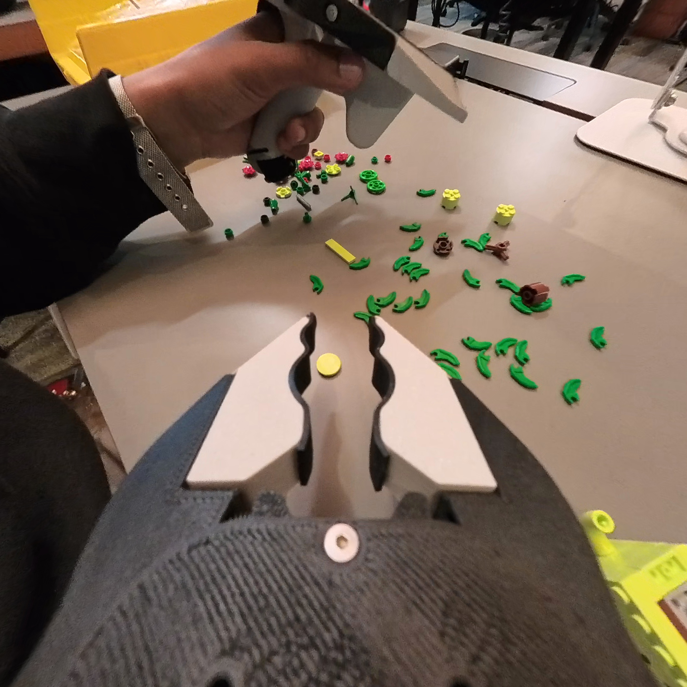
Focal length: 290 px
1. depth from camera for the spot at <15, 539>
From the viewpoint of this photo, the spot at <15, 539> is 122 mm away.
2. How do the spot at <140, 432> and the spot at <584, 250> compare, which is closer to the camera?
Weighing the spot at <140, 432> against the spot at <584, 250> for camera distance, the nearer is the spot at <140, 432>.
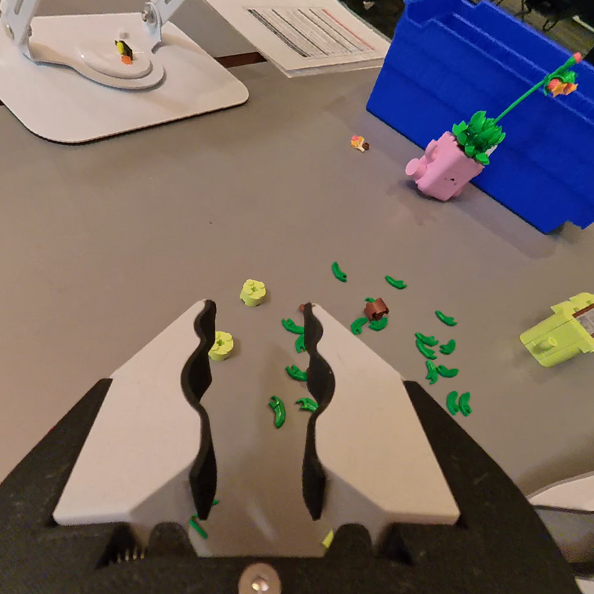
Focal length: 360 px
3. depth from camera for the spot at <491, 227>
From the viewpoint of this photo, the spot at <491, 227> is 427 mm away.
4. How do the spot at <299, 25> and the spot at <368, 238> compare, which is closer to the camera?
Weighing the spot at <299, 25> against the spot at <368, 238> for camera distance, the nearer is the spot at <368, 238>.
